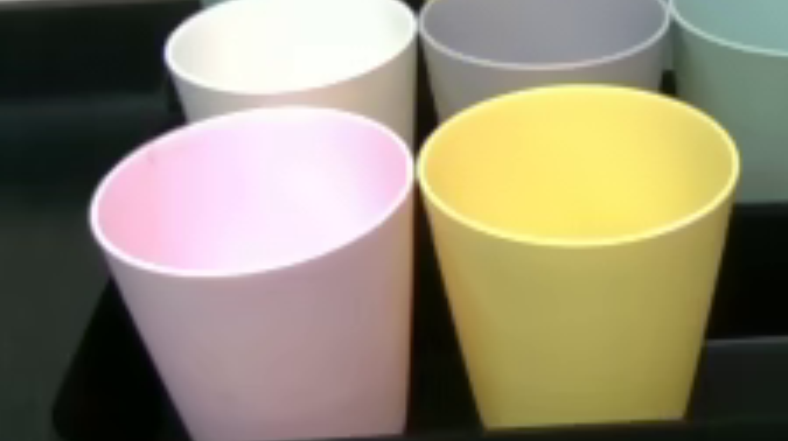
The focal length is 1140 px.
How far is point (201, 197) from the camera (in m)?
0.303
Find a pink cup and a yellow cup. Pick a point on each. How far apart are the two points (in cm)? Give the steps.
Pink cup: pixel (250, 211), depth ≈ 31.2 cm
Yellow cup: pixel (576, 176), depth ≈ 31.7 cm
Gap in the image plane ≈ 9.0 cm
Depth gap = 31.7 - 31.2 = 0.5 cm
Straight-line distance = sqrt(gap in the image plane^2 + depth gap^2) = sqrt(9.0^2 + 0.5^2) = 9.0 cm
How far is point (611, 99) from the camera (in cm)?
31.0
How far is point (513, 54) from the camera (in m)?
0.394
